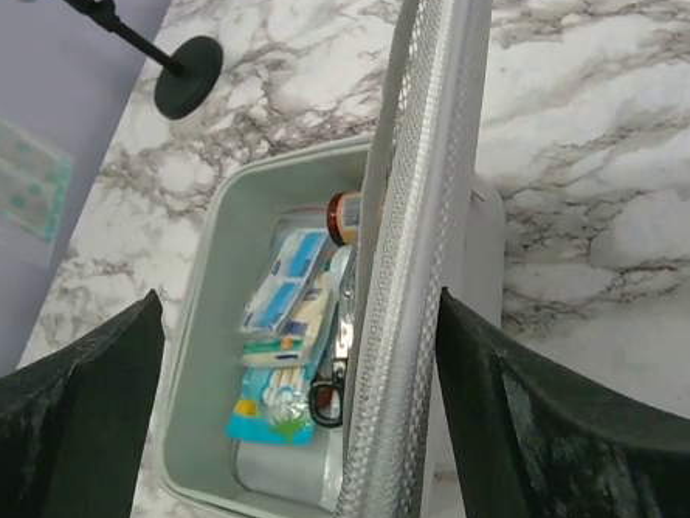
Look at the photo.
**Tell me the distance from the camera to pixel (x=572, y=284). (in meters) Digits only.**
0.385

**So is pixel (x=143, y=117) further from the camera than 0.6 m, would you say?**
yes

**Is pixel (x=155, y=315) more than 0.3 m from where the picture was taken?**
no

**What's the depth of pixel (x=200, y=326) in this frame in meters? Digits only.**
0.468

**quick check: pixel (x=475, y=397) or pixel (x=588, y=166) closer to cam?**
pixel (x=475, y=397)

**Along the viewing direction, how far away is pixel (x=230, y=124) in meters? Digits only.**
0.670

**Checking: how far is pixel (x=572, y=284) from pixel (x=588, y=166) in meters? Digits only.**
0.081

